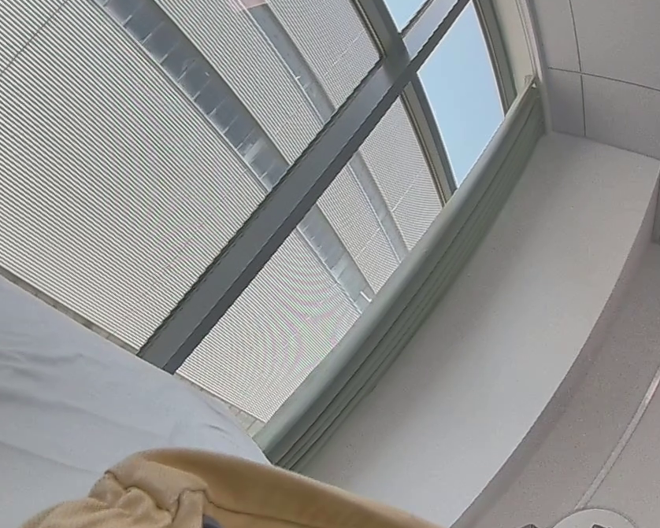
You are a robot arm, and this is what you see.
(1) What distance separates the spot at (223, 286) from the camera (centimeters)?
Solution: 147.2 cm
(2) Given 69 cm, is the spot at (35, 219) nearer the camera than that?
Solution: nope
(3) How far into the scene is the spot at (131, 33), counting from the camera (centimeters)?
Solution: 103.3 cm
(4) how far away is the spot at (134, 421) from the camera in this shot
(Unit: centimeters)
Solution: 75.6 cm
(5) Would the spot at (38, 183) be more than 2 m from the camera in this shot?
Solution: nope
